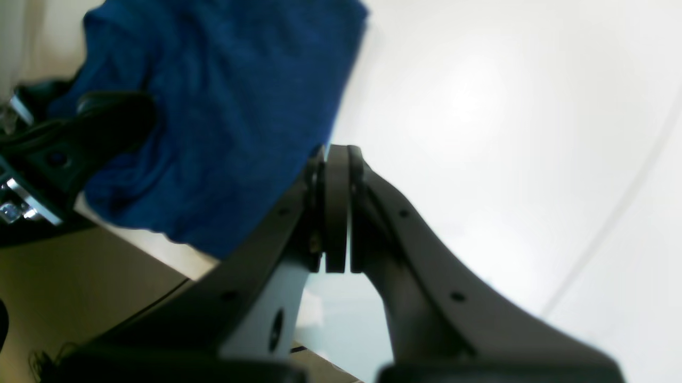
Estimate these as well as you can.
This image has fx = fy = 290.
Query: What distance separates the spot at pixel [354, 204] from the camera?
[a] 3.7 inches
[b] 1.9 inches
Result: a
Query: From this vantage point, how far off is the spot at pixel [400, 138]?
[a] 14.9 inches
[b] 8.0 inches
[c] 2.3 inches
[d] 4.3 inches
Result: b
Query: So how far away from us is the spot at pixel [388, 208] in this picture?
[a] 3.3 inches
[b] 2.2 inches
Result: a
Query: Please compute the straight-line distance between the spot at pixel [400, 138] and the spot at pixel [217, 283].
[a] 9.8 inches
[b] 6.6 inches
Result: b
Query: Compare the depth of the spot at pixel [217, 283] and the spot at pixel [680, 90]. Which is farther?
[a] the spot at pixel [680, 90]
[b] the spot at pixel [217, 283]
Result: a
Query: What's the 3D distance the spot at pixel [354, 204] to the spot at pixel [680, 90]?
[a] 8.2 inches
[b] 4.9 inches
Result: a
